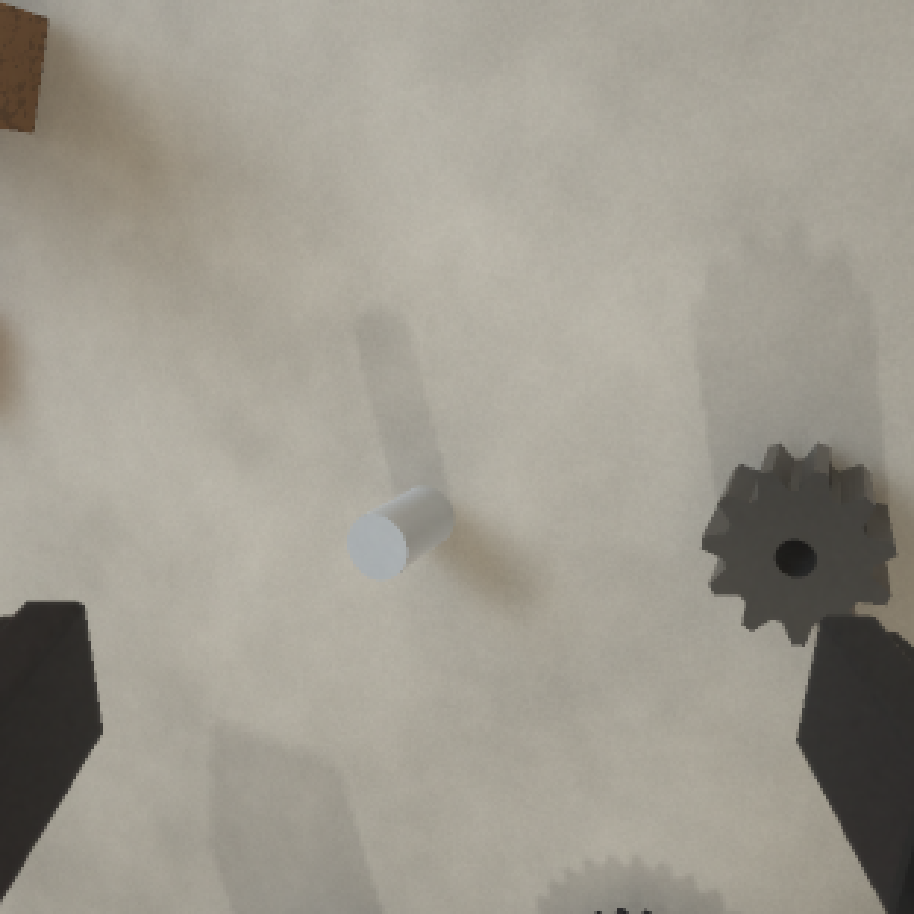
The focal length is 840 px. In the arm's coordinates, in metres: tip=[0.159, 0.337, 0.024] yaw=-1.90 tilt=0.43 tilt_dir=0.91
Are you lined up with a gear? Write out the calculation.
Gear: at (800, 515)
Spot straight below the gripper: (626, 487)
Gap right in the image ≈ 0.034 m
Gap up in the image ≈ 0.006 m, after correcting for the viewing angle (in raw pixels, the point is below the landing spot)
Image right, in the arm's axes = (cos(yaw), sin(yaw)) = (cos(-1.90), sin(-1.90)) = (-0.323, -0.946)
Image up, in the arm's axes = (-sin(yaw), cos(yaw)) = (0.946, -0.323)
Move = gap right * image right + gap up * image up = 0.034 * (-0.323, -0.946) + 0.006 * (0.946, -0.323) = (-0.005, -0.034) m
New position = tip + move = (0.159, 0.337) + (-0.005, -0.034) = (0.154, 0.303) m
Distance to move = sqrt((-0.005)^2 + (-0.034)^2) = 0.034 m
Lined up (within 0.02 m)? 0.034 >= 0.02, so no
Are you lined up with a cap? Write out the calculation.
Cap: at (401, 533)
Spot straight below the gripper: (626, 487)
Gap right in the image ≈ -0.039 m
Gap up in the image ≈ -0.009 m
Image right, in the arm's axes = (cos(yaw), sin(yaw)) = (cos(-1.90), sin(-1.90)) = (-0.323, -0.946)
Image up, in the arm's axes = (-sin(yaw), cos(yaw)) = (0.946, -0.323)
Move = gap right * image right + gap up * image up = -0.039 * (-0.323, -0.946) + (-0.009) * (0.946, -0.323) = (0.004, 0.040) m
New position = tip + move = (0.159, 0.337) + (0.004, 0.040) = (0.163, 0.377) m
Distance to move = sqrt(0.004^2 + 0.040^2) = 0.040 m
Lined up (within 0.02 m)? 0.040 >= 0.02, so no
